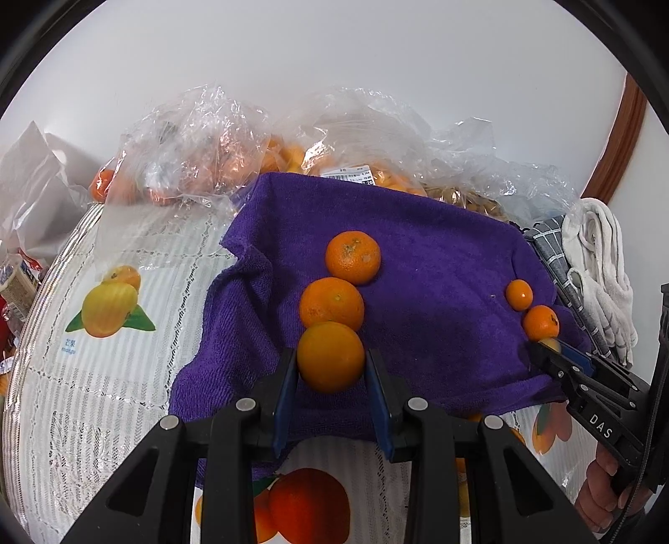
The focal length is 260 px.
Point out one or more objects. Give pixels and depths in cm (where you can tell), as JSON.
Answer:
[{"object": "tablecloth", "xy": [104, 377]}, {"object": "orange", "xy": [331, 356], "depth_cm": 10.6}, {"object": "purple towel", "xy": [439, 268], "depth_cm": 23.1}]

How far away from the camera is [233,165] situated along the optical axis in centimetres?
21.6

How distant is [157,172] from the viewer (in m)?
0.189

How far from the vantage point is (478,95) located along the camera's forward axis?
25.5 cm

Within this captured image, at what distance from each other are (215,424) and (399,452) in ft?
0.186

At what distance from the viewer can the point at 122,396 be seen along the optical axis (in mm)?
109

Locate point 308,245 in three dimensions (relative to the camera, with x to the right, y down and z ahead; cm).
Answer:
(-1.9, -3.7, 21.1)

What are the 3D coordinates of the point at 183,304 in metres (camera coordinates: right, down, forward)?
(-0.102, 0.010, 0.158)

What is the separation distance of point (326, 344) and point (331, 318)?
0.119 feet

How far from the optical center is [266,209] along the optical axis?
191 millimetres

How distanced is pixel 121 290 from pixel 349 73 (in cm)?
34.7

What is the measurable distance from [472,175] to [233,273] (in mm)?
323

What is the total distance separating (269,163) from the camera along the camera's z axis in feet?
0.777

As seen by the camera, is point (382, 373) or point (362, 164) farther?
point (362, 164)

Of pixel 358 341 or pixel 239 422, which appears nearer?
pixel 239 422

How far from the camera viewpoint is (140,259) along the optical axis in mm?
171

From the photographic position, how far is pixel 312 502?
10.1 centimetres

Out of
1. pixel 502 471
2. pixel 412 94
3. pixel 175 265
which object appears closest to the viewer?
pixel 502 471
